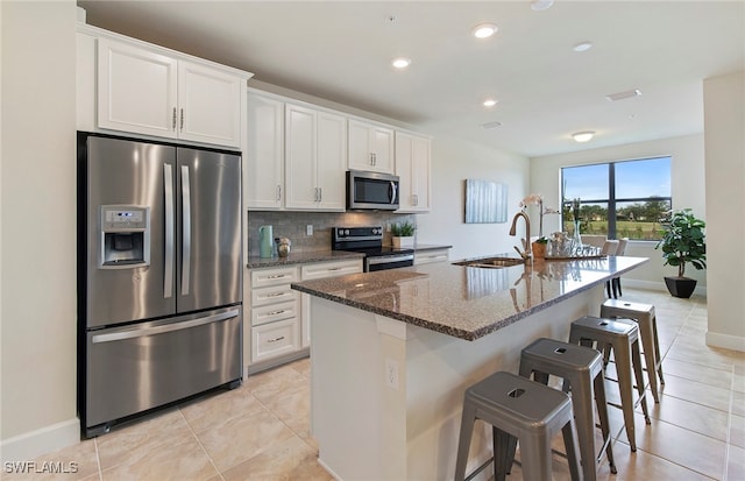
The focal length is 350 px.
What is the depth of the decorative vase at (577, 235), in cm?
301.4
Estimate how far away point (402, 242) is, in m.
4.55
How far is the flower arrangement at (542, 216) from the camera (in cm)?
271.2
